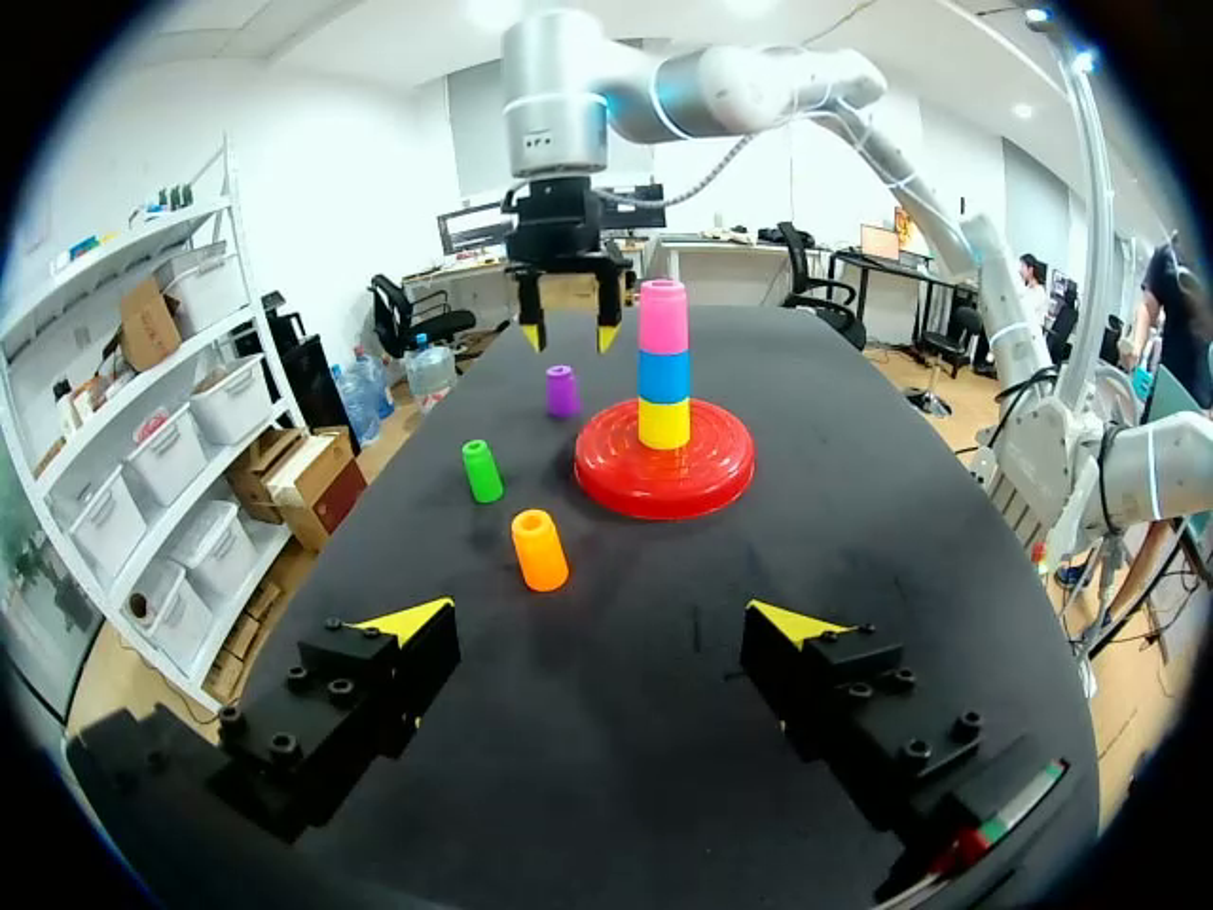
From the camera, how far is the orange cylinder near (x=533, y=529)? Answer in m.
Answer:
about 0.267 m
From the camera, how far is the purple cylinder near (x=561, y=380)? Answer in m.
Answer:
about 0.475 m
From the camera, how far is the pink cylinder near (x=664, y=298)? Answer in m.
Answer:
about 0.285 m
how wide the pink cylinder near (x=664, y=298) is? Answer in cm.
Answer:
about 3.7 cm
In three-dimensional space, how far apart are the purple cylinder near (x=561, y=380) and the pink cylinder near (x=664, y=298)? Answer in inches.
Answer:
about 8.6 in
